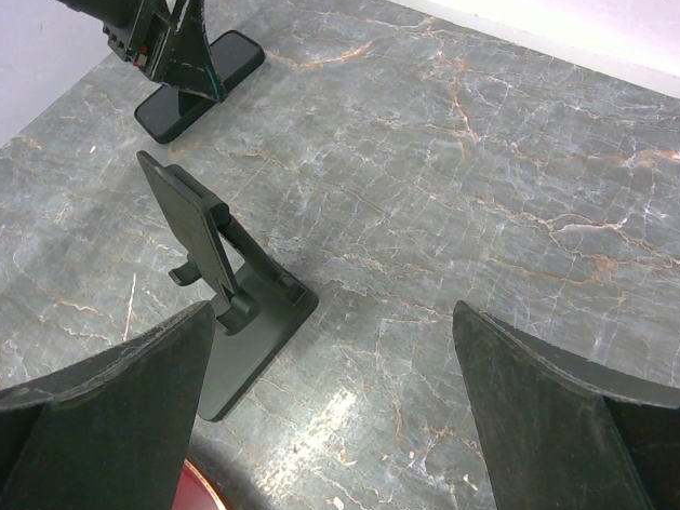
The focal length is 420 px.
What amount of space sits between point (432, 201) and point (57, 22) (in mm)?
593

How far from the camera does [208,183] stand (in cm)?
39.6

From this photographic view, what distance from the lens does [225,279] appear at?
0.231 meters

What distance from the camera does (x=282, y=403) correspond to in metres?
0.281

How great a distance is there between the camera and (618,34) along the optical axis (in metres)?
0.326

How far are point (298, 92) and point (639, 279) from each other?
32.4 cm

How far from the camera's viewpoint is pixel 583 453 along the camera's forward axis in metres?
0.073

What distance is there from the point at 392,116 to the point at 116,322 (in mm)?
294

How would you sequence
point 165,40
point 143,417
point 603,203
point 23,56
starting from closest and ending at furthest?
point 143,417, point 603,203, point 165,40, point 23,56

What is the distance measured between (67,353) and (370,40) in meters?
0.400

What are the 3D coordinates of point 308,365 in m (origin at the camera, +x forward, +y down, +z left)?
(0.287, 0.075, 0.021)

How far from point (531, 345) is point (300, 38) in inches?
17.40

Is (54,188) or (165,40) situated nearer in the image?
(165,40)

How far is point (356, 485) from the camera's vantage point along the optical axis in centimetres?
24.5

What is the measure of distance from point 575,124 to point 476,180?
0.083 metres

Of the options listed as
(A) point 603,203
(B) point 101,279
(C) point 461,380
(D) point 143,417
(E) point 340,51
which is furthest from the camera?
(E) point 340,51

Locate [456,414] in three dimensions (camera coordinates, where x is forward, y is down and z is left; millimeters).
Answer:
(246, 93, -68)

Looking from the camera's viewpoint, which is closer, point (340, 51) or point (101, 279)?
point (101, 279)

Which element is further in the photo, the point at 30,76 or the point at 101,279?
the point at 30,76

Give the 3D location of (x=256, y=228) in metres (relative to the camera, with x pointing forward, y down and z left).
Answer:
(0.354, -0.022, 0.070)

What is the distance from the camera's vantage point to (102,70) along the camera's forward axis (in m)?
0.554

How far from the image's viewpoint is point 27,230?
0.449 m

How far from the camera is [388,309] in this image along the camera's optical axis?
288 mm
